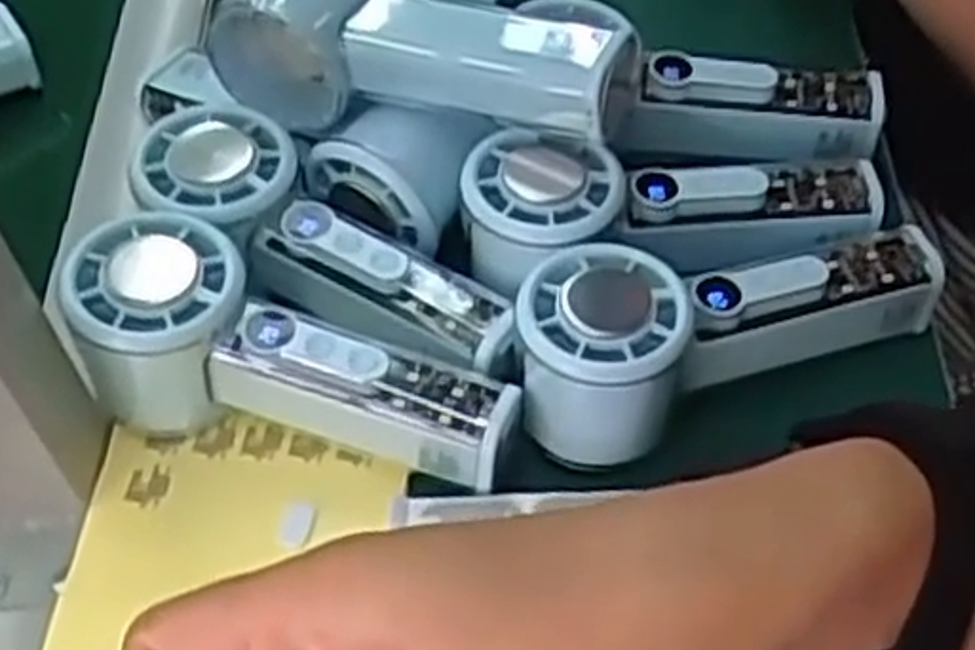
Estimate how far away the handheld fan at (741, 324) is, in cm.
45.3
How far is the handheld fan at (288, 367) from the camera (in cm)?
44.8
